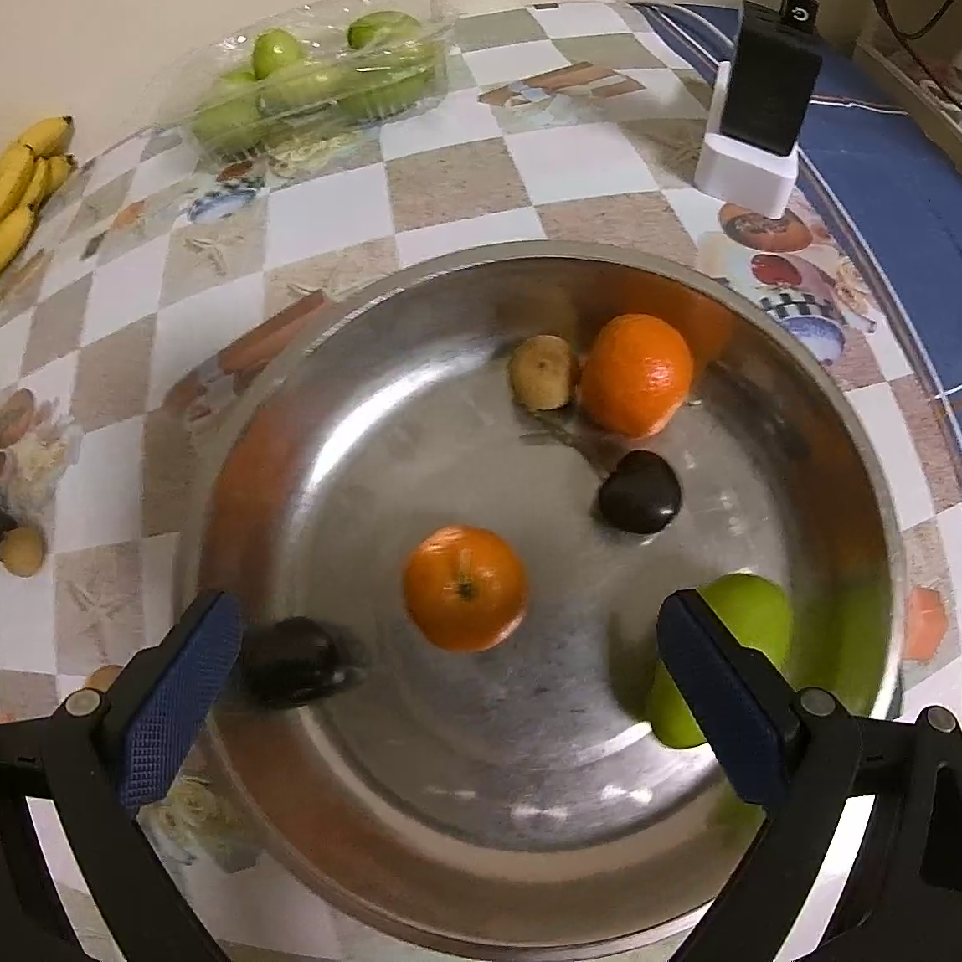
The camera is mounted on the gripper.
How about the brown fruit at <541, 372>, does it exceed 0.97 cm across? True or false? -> True.
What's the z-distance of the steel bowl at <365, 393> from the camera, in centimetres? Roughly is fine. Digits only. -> 19
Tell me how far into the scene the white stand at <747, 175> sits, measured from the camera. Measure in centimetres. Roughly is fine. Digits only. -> 19
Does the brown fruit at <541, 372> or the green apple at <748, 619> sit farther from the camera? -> brown fruit
